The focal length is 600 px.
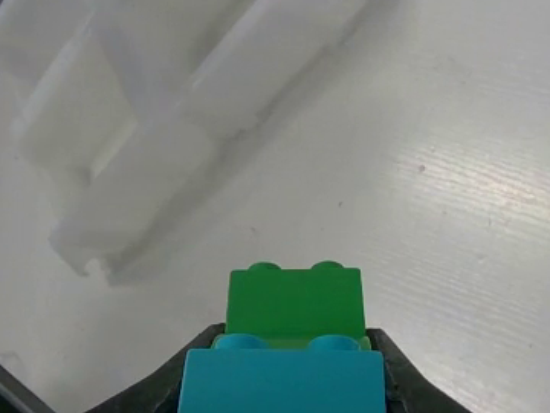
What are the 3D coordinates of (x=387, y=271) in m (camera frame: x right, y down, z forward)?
(0.074, 0.043, 0.388)

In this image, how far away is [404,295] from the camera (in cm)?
37.7

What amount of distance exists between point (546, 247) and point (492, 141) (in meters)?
0.07

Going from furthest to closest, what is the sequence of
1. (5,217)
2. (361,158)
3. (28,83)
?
(5,217), (28,83), (361,158)

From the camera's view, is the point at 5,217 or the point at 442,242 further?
the point at 5,217

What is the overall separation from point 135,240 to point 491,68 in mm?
327

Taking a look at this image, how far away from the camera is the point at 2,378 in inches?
24.79

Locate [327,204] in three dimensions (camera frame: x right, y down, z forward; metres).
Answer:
(0.038, -0.001, 0.425)

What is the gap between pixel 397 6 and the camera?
41.6 centimetres

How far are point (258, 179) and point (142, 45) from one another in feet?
0.45

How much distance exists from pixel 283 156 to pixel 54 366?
1.055ft

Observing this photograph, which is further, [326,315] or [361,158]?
[361,158]

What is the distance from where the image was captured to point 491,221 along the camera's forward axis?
1.155ft

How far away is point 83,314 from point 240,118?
9.87 inches

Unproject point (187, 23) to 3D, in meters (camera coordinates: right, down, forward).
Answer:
(-0.071, -0.147, 0.510)

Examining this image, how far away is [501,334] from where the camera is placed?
0.34 metres

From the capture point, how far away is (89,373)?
1.813 feet

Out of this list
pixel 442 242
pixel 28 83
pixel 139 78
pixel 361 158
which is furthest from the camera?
pixel 28 83

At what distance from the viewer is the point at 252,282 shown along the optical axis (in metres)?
0.14

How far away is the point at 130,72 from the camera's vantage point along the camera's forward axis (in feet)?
1.47

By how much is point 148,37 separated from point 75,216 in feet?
0.50

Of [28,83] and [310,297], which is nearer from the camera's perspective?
[310,297]

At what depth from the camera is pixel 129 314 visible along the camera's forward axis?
532mm
